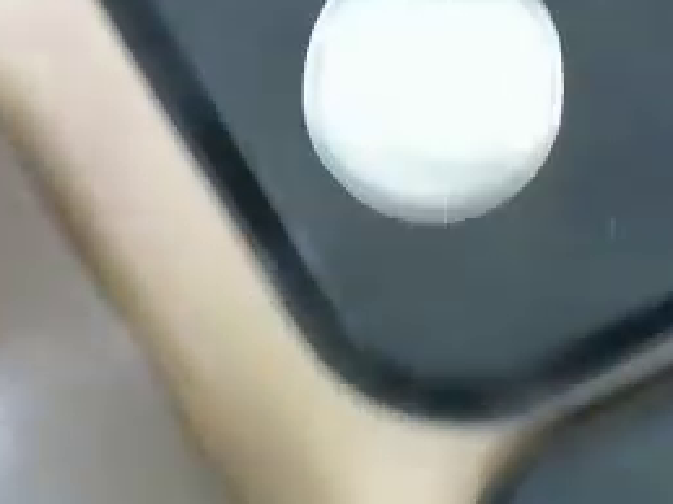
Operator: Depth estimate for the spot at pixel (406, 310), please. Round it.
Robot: Somewhere near 32cm.
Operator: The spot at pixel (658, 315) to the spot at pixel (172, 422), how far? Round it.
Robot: 18cm
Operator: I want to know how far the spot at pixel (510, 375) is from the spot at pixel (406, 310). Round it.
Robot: 4cm or so.
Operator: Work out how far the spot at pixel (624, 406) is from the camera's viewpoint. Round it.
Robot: It's 31cm away.
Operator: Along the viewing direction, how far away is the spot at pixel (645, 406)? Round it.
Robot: Roughly 31cm from the viewpoint.
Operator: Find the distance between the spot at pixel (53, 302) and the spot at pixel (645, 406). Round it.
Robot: Looks like 22cm.
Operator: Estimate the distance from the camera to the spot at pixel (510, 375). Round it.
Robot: Roughly 32cm from the viewpoint.
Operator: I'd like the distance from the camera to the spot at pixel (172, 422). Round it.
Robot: 34cm.
